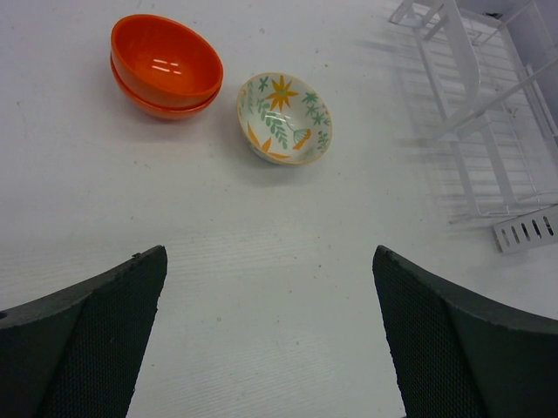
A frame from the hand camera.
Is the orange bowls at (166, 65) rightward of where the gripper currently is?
No
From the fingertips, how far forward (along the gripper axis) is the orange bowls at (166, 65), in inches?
11.7 inches
